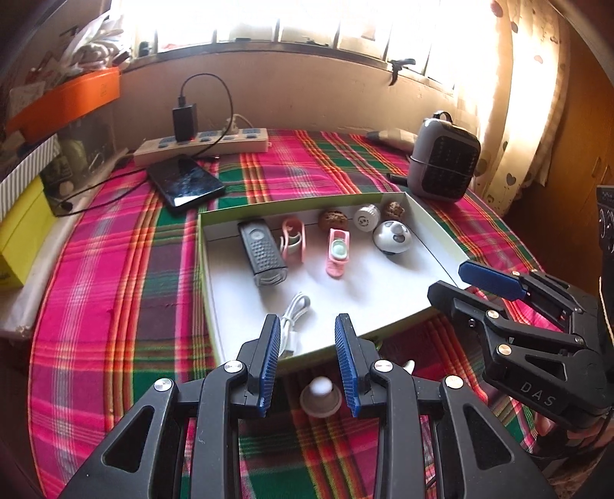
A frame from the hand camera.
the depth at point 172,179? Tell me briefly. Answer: The camera is 10.9 inches from point 172,179.
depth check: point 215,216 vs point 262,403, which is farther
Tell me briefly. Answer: It would be point 215,216.
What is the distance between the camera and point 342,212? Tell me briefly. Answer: It's roughly 10.1 inches from the lens.
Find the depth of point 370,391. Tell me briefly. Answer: Approximately 2.7 inches.
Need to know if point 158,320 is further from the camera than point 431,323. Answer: no
